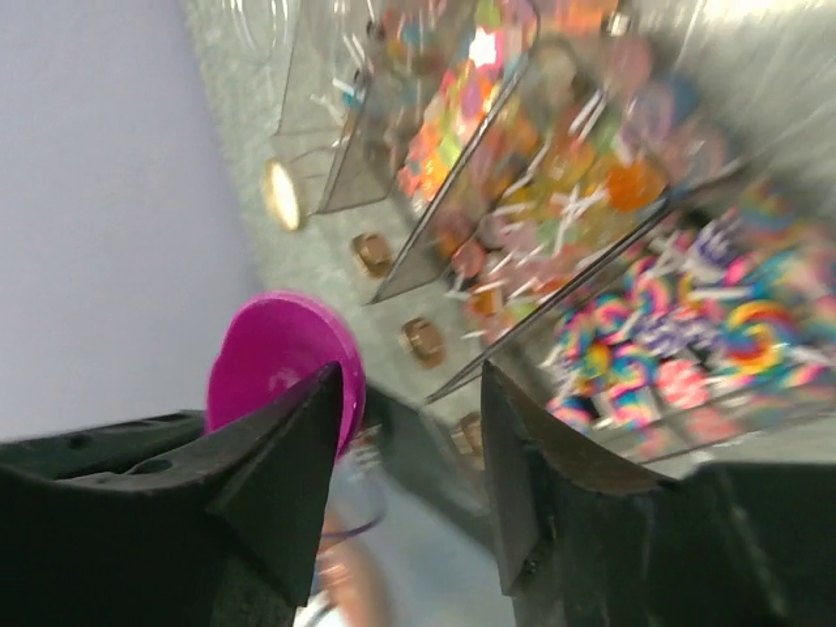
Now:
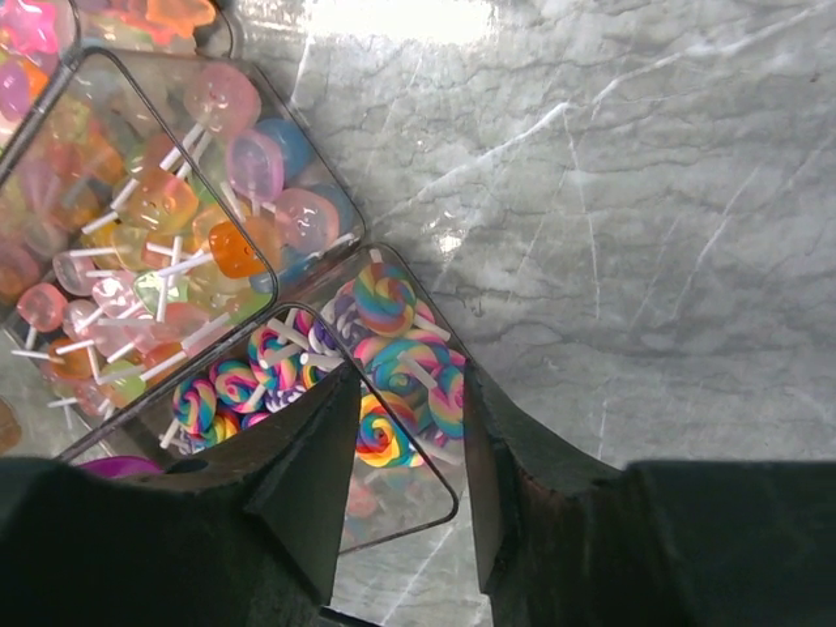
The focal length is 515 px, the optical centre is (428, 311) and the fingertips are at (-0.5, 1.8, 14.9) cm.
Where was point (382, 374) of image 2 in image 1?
[764, 283]
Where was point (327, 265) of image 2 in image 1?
[707, 193]
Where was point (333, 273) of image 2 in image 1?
[713, 198]
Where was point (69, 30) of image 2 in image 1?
[516, 46]
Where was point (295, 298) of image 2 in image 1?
[670, 224]
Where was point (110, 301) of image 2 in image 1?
[517, 248]
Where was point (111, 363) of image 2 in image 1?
[512, 299]
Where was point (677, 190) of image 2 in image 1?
out of view
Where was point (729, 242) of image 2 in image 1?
out of view
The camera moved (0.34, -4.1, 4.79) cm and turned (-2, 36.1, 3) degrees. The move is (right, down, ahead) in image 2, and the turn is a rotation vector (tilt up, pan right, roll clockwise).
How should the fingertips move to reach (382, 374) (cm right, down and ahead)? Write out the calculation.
Same point in image 1: (764, 283)
Lens distortion: small
Without the rotation = (764, 283) rotated by (2, -36.1, -3) degrees = (400, 263)
Shift in y = 263 − 374 = -111 px
Pixels from centre = 263 − 311 = -48 px
Depth = (focal length × move down − pixels from centre × move ahead) / shift = (515 × (-4.1) − (-48) × 4.79) / (-111) = (-2111.5 − (-229.92)) / (-111) = -1881.58 / (-111) = 17.0 cm
Right of the camera = (x − centre x) × depth / focal length = (382 − 428) × 17.0 / 515 = -1.5 cm
Down from the camera = (y − centre y) × depth / focal length = (374 − 311) × 17.0 / 515 = 2.1 cm
From the fingertips = (right, down, depth) − fingertips = (-1.5, 2.1, 17.0) − (-0.5, 1.8, 14.9) = (-1.0, 0.3, 2.1) cm
Would the fingertips close on that exact spot? maybe
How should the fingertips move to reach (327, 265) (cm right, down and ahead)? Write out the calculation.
Same point in image 1: (707, 193)
Lens distortion: small
Without the rotation = (707, 193) rotated by (2, -36.1, -3) degrees = (353, 183)
Shift in y = 183 − 265 = -82 px
Pixels from centre = 183 − 311 = -128 px
Depth = (focal length × move down − pixels from centre × move ahead) / shift = (515 × (-4.1) − (-128) × 4.79) / (-82) = (-2111.5 − (-613.12)) / (-82) = -1498.38 / (-82) = 18.3 cm
Right of the camera = (x − centre x) × depth / focal length = (327 − 428) × 18.3 / 515 = -3.6 cm
Down from the camera = (y − centre y) × depth / focal length = (265 − 311) × 18.3 / 515 = -1.6 cm
From the fingertips = (right, down, depth) − fingertips = (-3.6, -1.6, 18.3) − (-0.5, 1.8, 14.9) = (-3.1, -3.4, 3.4) cm
Would the fingertips close on that exact spot? no
